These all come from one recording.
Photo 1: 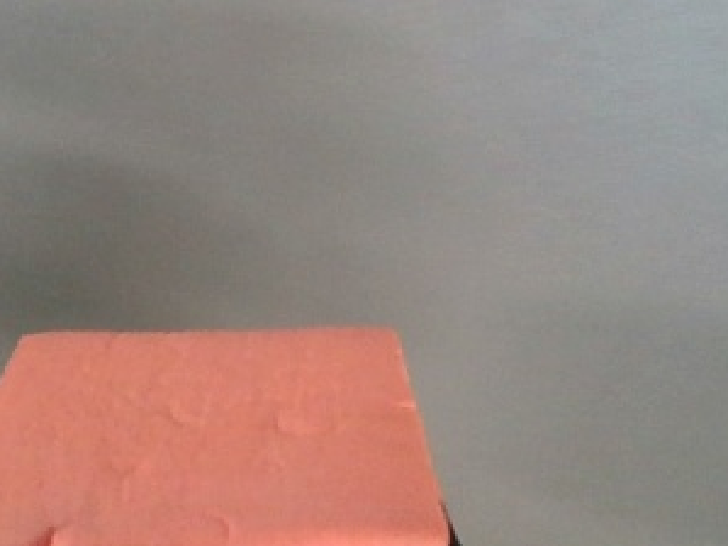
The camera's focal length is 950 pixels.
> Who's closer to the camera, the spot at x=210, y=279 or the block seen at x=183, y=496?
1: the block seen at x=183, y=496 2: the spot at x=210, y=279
1
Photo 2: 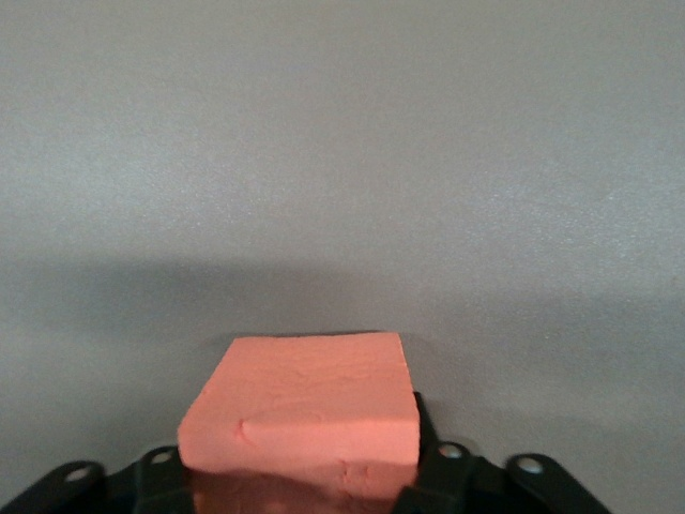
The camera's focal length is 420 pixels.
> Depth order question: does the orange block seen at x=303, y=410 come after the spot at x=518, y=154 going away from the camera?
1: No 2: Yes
1
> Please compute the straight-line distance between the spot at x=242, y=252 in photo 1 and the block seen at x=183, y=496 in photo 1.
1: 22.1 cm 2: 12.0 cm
1
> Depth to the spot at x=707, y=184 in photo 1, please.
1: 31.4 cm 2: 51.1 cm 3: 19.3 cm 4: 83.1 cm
1
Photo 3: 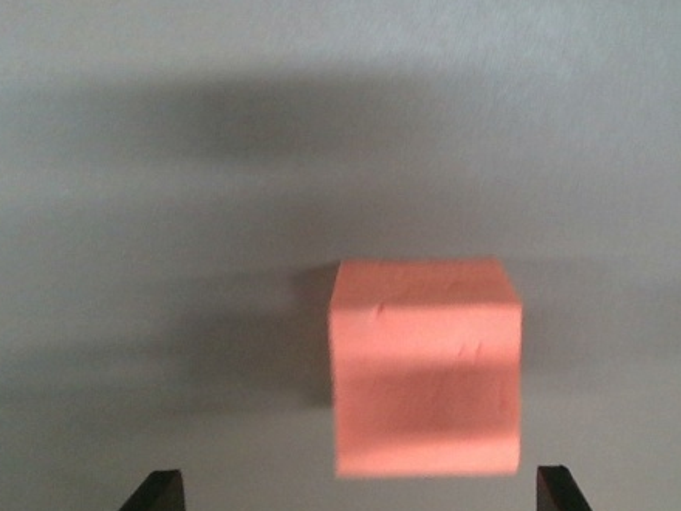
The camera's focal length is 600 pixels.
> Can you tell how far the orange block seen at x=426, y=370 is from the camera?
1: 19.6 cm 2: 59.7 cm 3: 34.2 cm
1
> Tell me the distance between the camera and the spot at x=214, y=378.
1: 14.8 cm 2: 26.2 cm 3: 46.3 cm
2
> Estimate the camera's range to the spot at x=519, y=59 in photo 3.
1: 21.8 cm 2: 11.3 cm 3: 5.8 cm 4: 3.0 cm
1
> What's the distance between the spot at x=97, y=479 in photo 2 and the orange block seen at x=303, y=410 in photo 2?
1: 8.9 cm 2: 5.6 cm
2
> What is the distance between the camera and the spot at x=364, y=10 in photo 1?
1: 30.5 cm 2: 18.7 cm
1
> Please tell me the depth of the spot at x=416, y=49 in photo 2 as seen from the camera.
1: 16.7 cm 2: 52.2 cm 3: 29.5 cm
1
